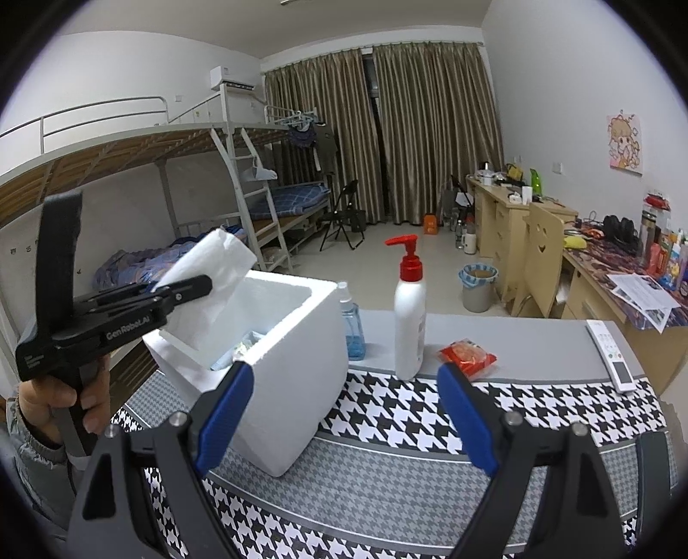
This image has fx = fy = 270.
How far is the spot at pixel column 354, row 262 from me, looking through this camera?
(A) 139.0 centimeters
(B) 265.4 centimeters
B
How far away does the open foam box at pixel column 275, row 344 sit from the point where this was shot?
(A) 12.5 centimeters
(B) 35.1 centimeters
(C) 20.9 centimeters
C
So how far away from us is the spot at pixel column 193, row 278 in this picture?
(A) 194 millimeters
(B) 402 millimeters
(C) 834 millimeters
A
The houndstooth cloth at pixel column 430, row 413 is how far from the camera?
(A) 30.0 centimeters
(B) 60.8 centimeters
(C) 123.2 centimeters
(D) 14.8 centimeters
A
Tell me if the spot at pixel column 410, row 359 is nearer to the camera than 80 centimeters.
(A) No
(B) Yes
B
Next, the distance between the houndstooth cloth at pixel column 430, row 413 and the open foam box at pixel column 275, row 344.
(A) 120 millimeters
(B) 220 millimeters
B
